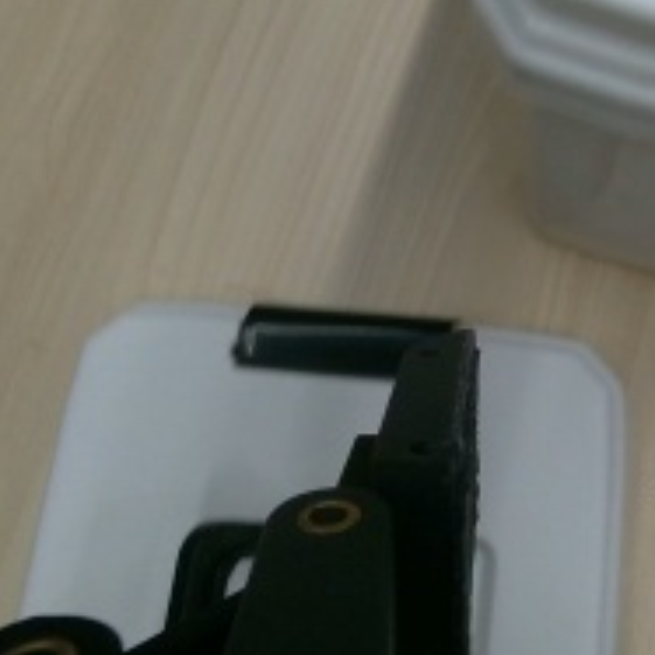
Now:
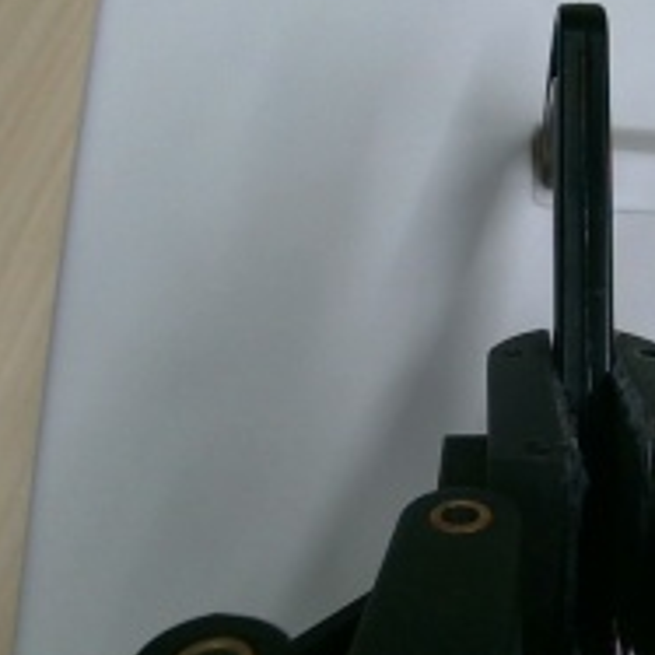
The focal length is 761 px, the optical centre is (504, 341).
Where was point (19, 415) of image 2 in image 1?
out of view
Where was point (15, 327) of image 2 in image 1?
out of view
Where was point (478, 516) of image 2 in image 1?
on the gripper
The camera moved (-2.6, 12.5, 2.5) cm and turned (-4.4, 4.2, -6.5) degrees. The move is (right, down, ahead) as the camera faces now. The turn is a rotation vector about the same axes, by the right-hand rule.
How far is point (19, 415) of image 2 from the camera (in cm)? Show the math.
Same point in image 1: out of view, so can't triangulate
Depth ≈ 21.1 cm
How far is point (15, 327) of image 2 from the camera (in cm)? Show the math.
Same point in image 1: out of view, so can't triangulate
Depth ≈ 21.3 cm
